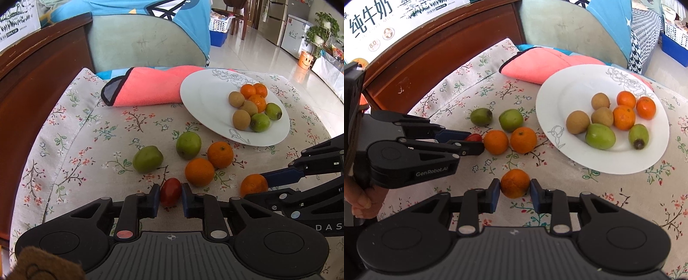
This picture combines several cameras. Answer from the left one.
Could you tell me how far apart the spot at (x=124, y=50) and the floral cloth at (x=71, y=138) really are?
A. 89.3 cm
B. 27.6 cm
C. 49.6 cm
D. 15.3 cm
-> B. 27.6 cm
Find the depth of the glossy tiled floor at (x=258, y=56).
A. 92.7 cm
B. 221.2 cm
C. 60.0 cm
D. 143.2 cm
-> D. 143.2 cm
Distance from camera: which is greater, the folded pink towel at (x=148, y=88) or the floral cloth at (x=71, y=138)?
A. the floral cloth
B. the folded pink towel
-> B. the folded pink towel
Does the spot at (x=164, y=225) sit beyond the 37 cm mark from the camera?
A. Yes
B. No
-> B. No
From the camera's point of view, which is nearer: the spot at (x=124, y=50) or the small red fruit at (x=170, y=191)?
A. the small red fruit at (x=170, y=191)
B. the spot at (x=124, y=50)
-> A. the small red fruit at (x=170, y=191)
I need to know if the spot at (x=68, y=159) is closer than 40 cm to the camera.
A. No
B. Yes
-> B. Yes
